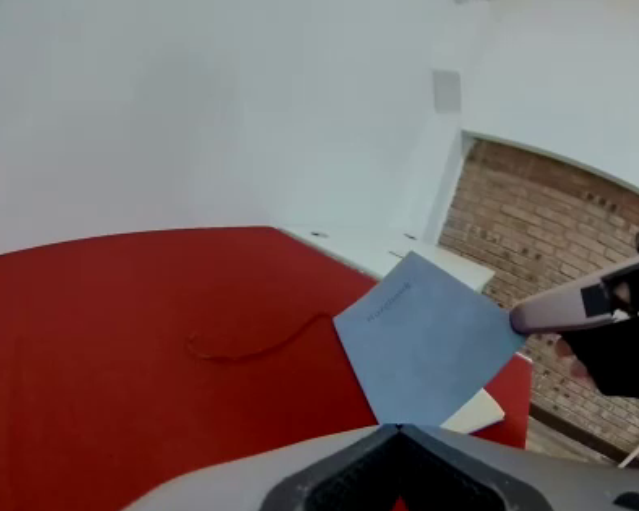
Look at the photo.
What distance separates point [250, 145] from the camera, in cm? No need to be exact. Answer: 70
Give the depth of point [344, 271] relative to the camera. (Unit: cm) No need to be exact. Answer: 56
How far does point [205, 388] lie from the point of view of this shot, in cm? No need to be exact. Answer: 20
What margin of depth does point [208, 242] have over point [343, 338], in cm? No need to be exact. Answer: 28
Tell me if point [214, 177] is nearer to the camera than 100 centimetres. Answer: Yep.
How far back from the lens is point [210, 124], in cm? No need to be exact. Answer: 61
